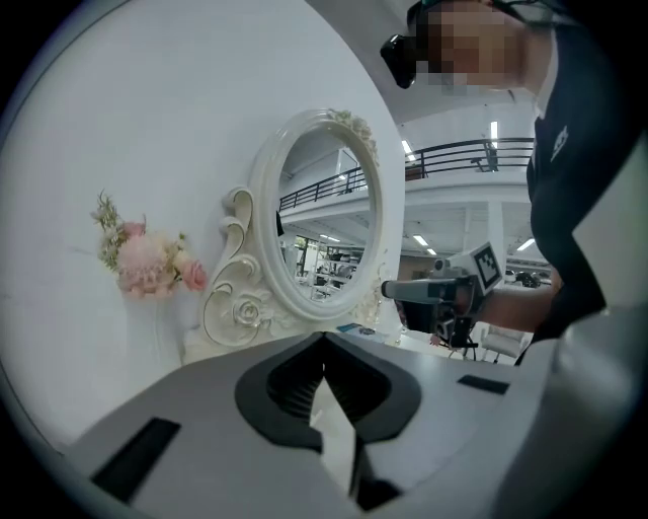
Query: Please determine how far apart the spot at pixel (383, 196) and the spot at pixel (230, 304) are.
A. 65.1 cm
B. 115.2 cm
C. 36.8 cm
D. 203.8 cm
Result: A. 65.1 cm
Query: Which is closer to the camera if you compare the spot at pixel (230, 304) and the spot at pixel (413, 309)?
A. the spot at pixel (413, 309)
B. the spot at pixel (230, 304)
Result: A. the spot at pixel (413, 309)
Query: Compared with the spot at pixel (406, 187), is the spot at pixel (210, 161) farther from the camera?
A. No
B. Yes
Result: A. No
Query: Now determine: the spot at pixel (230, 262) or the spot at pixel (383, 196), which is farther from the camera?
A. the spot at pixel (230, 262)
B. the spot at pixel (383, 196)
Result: B. the spot at pixel (383, 196)
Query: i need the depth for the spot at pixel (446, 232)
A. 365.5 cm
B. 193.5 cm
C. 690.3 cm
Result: A. 365.5 cm
